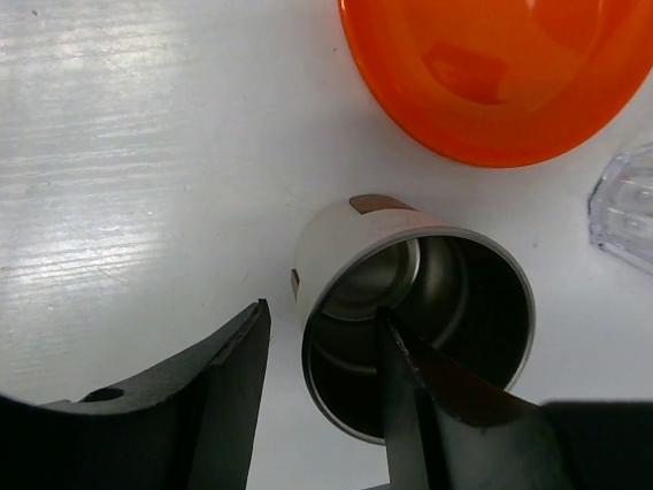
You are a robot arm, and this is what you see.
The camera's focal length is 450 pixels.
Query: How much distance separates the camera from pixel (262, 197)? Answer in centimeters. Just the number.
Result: 19.9
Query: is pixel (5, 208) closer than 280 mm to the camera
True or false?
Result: True
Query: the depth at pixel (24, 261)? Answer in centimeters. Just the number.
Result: 18.9
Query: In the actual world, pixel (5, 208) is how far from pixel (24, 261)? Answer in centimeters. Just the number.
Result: 2.3
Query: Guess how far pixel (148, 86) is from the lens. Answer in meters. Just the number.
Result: 0.179
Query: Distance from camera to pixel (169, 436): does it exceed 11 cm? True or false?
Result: False
